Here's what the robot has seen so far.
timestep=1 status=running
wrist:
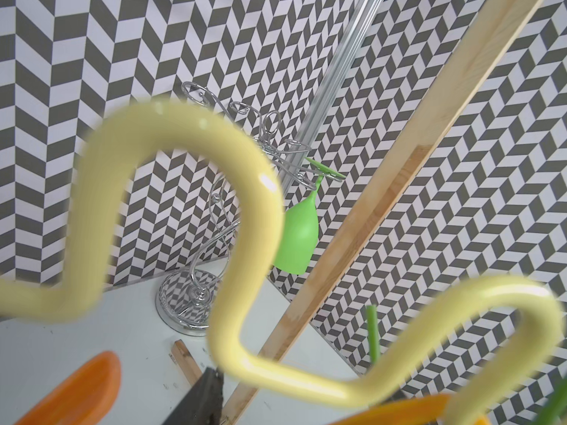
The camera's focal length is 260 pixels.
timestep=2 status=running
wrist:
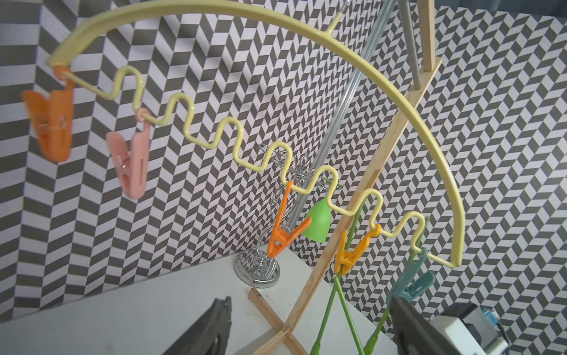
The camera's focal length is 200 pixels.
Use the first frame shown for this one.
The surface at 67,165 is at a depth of 12 in.
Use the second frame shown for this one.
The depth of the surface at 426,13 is 9 in.
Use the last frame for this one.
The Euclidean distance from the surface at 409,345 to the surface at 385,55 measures 31 in.
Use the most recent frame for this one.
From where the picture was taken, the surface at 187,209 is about 18 in away.
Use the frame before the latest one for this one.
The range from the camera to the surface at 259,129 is 18 in.
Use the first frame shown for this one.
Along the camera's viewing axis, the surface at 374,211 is 7 in out.
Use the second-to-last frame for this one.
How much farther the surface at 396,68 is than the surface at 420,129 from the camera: 13 in.
